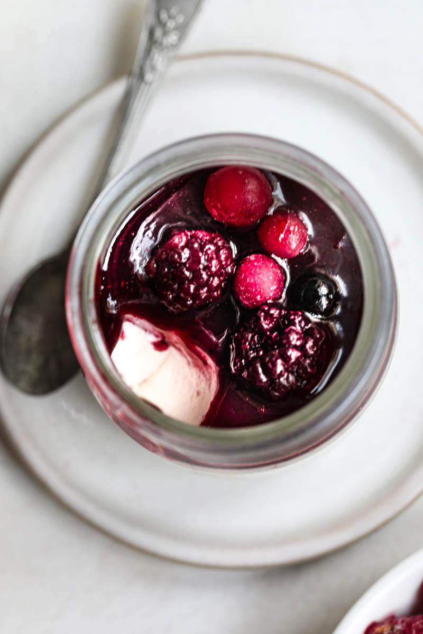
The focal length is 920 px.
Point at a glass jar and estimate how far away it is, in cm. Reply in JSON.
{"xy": [258, 435], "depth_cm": 20.2}
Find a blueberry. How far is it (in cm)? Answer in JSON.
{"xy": [314, 295], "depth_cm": 21.5}
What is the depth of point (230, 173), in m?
0.22
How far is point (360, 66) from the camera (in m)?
0.26
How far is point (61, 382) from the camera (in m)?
0.26
